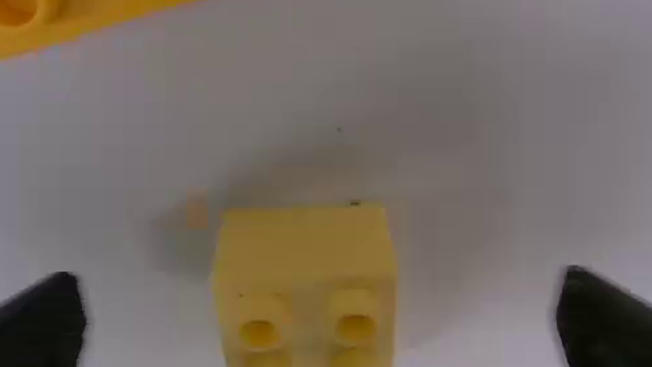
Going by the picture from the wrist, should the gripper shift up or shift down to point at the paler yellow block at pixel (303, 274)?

up

